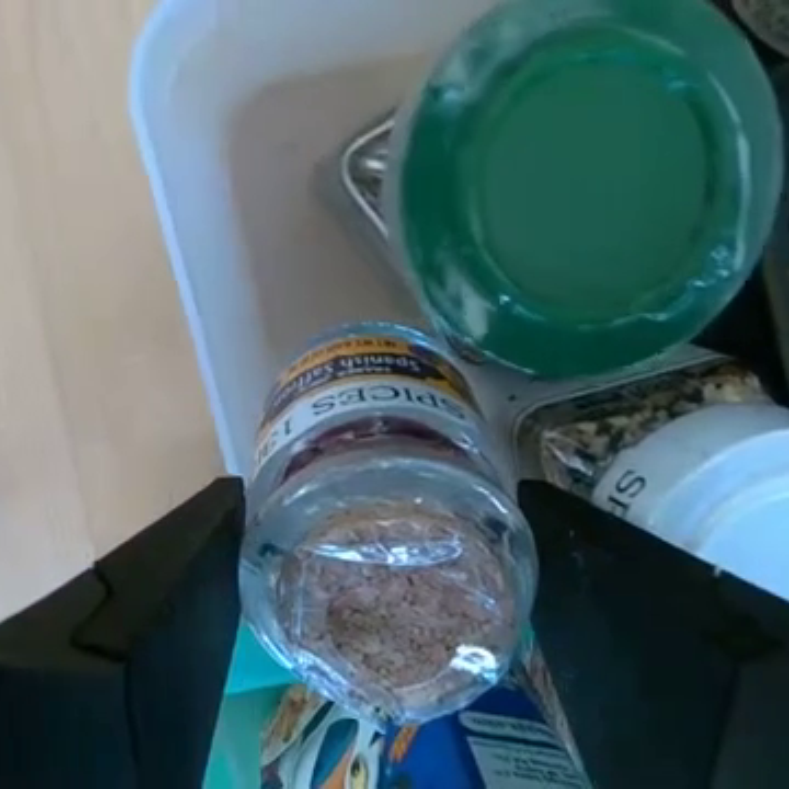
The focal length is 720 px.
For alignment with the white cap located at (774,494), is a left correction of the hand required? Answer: no
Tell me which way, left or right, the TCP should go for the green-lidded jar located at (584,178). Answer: Right!
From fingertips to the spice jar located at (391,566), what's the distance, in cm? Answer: About 2.3 cm.
